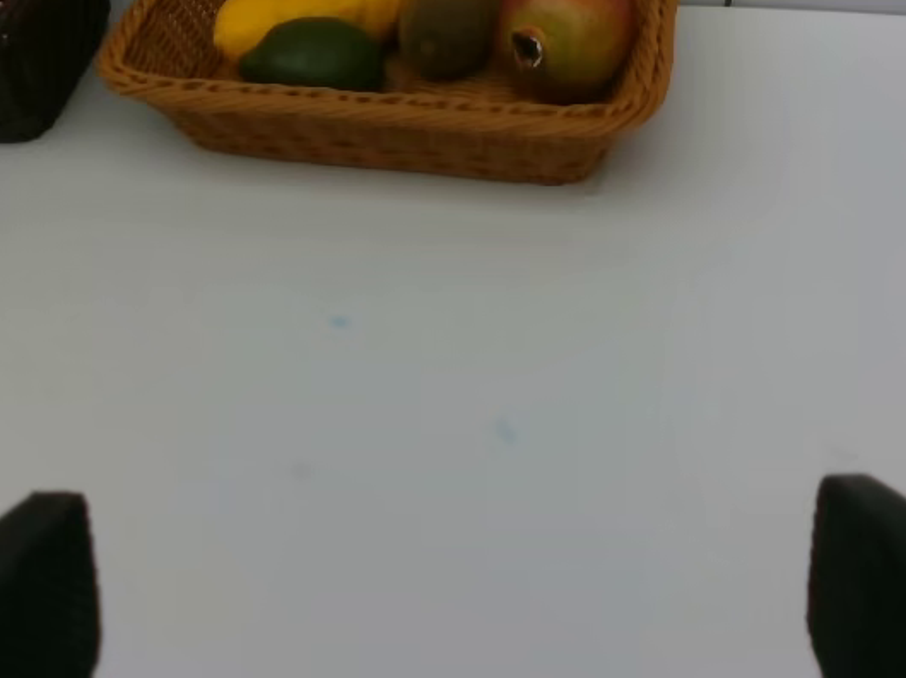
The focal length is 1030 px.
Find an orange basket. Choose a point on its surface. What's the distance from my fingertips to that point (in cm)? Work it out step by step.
Where the fingertips would meet: pixel (456, 538), depth ≈ 12.0 cm
Orange basket: pixel (385, 142), depth ≈ 54.7 cm
Forward = object depth - fingertip depth = 54.7 - 12.0 = 42.7 cm
Right of the fingertips ≈ -2.1 cm
Down from the fingertips ≈ -10.1 cm
Distance = sqrt(forward^2 + right^2 + down^2) = sqrt(42.7^2 + (-2.1)^2 + (-10.1)^2) = 43.9 cm
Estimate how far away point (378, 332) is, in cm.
49.6
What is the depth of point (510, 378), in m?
0.470
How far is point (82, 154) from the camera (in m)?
0.609
